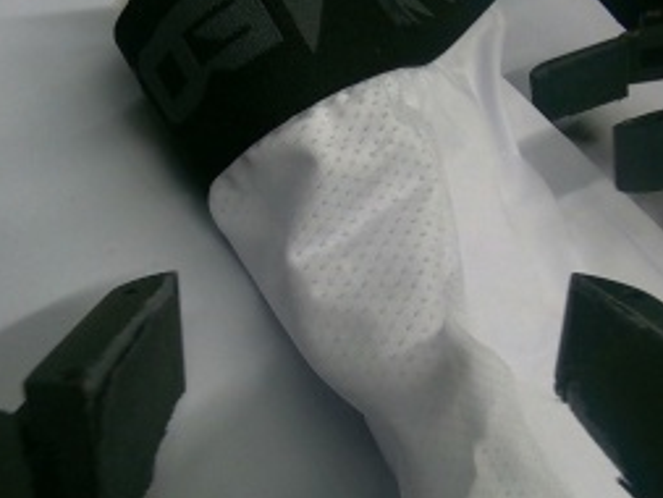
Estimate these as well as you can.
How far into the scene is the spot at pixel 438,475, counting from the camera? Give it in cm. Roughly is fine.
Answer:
The spot at pixel 438,475 sits about 10 cm away.
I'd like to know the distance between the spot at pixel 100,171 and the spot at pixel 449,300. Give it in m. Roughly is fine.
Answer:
I get 0.08 m.
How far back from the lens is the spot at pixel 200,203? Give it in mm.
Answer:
That's 127 mm.
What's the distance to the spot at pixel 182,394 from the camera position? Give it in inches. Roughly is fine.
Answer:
Maybe 4 in.
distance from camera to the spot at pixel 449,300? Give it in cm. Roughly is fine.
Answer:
The camera is 10 cm from the spot at pixel 449,300.
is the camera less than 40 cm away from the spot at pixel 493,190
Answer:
yes
